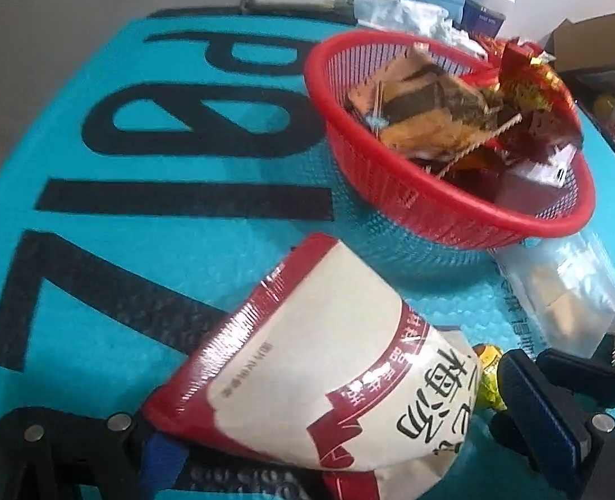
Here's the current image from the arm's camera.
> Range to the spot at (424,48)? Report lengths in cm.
17 centimetres
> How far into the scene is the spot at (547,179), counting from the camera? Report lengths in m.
0.15 metres
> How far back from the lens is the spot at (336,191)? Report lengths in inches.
7 inches
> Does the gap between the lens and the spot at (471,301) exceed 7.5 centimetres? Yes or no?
yes
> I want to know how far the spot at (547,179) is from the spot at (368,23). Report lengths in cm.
29 centimetres
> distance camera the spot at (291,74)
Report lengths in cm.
25 centimetres
